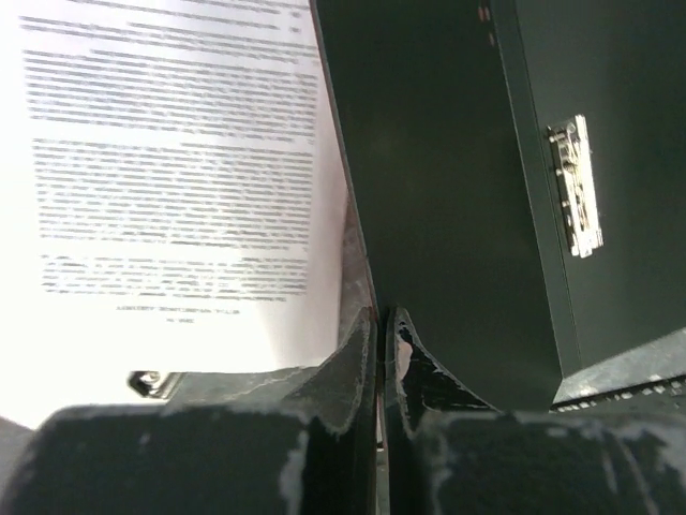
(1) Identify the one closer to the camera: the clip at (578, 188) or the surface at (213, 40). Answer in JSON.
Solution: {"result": "surface at (213, 40)"}
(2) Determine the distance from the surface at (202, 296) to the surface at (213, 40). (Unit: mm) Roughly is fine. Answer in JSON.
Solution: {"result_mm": 157}
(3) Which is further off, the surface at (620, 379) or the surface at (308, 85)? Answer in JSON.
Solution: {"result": "surface at (620, 379)"}
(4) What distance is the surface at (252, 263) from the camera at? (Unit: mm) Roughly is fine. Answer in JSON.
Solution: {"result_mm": 311}
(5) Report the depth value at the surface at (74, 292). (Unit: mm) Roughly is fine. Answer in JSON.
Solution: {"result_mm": 307}
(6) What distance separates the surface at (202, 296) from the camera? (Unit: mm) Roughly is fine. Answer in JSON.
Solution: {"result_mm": 312}
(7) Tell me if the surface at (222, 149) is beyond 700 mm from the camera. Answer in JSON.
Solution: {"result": false}
